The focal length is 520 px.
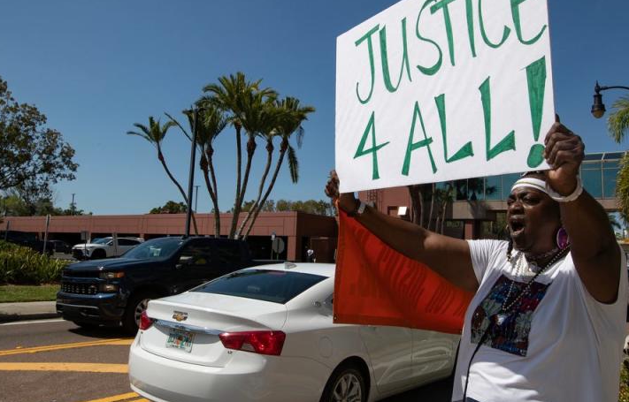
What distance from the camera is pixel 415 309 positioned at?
2760 mm

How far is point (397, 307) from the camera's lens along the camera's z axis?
277cm

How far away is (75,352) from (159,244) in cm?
316

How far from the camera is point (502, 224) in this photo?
51.9 m

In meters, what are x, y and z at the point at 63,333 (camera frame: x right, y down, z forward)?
(-4.33, 2.29, 9.15)

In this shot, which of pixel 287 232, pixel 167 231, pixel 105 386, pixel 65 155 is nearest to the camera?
pixel 105 386

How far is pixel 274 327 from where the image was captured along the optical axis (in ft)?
13.1

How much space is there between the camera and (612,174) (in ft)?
98.1

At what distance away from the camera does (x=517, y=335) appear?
1813 millimetres

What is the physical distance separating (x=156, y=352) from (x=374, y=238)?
8.04 feet

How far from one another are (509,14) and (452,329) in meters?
1.59

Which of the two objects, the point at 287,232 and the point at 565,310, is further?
the point at 287,232

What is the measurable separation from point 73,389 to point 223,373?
2.68 metres

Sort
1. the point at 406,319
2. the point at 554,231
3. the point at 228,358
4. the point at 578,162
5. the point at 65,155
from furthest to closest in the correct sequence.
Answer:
the point at 65,155
the point at 228,358
the point at 406,319
the point at 554,231
the point at 578,162

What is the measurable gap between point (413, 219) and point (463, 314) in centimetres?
2550

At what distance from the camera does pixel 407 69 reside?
2.56 m

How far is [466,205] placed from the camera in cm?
3937

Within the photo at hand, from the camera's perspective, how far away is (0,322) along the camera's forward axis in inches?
406

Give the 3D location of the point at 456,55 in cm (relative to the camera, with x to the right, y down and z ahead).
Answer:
(63, -65, 233)

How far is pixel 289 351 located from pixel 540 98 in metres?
2.73

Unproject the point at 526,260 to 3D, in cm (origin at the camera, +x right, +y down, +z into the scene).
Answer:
(81, 23, 197)

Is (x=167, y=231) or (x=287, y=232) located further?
(x=167, y=231)
